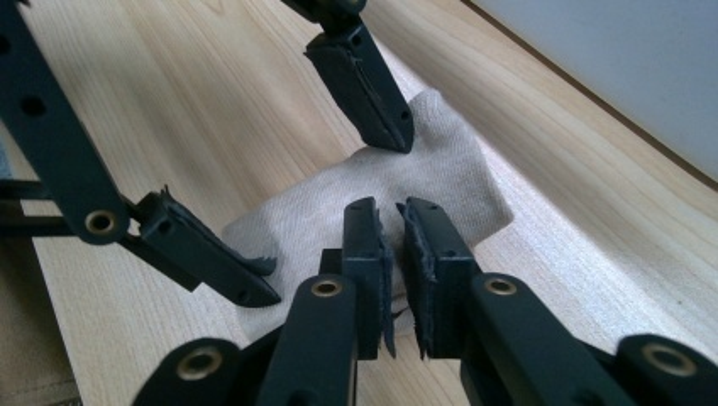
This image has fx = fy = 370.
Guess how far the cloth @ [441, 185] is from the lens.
Approximately 9.6 centimeters.
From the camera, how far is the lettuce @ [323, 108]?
I don't see any lettuce in this image.
